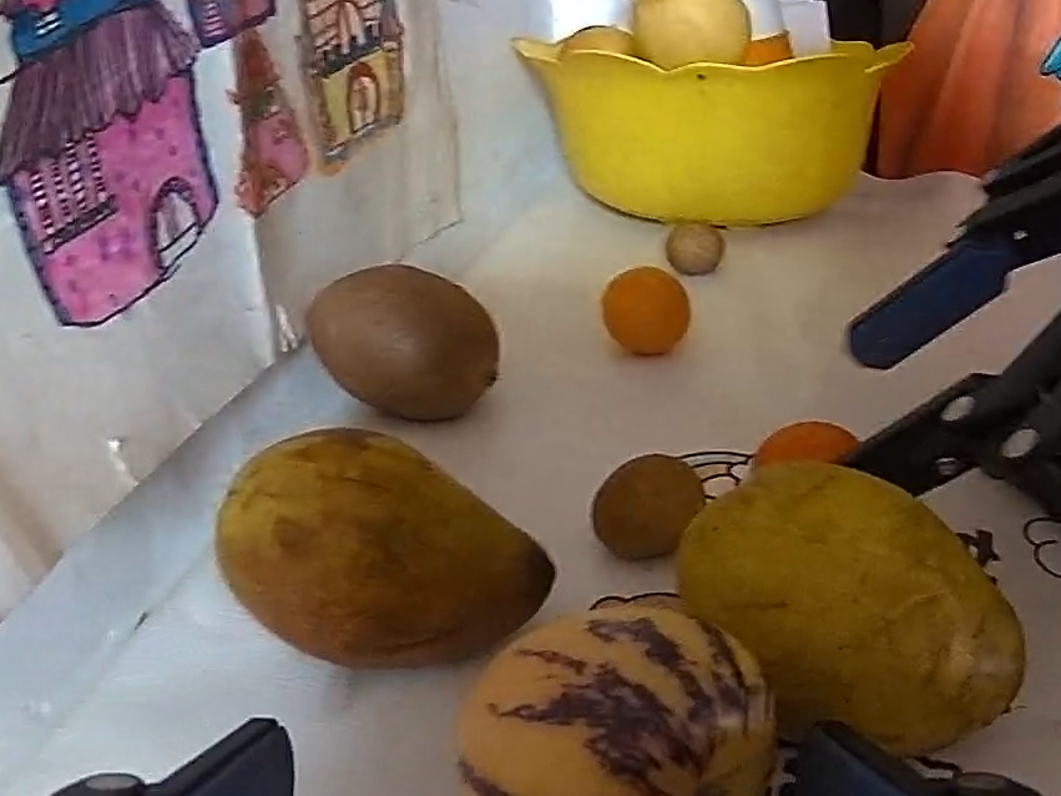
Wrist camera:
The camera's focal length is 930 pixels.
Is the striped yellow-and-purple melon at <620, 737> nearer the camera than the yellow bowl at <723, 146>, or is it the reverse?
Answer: The striped yellow-and-purple melon
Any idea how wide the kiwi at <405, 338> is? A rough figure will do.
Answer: 7 centimeters
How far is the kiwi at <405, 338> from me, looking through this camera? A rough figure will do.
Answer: 29 centimeters
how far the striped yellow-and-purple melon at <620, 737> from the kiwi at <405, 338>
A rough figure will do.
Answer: 19 centimeters
